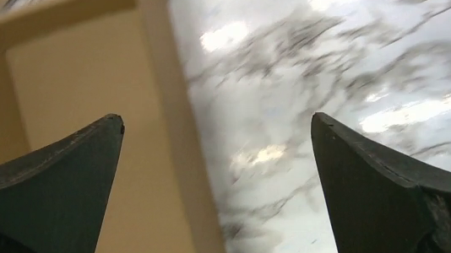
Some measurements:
Query: how far in front of the tool tip is the paper box at (67,60), along the approach
(A) 75.8 cm
(B) 42.1 cm
(C) 23.4 cm
(D) 13.0 cm
Result: D
Query: Is the gripper currently to the right of the paper box at (67,60), so that it must move left?
(A) Yes
(B) No
Result: A
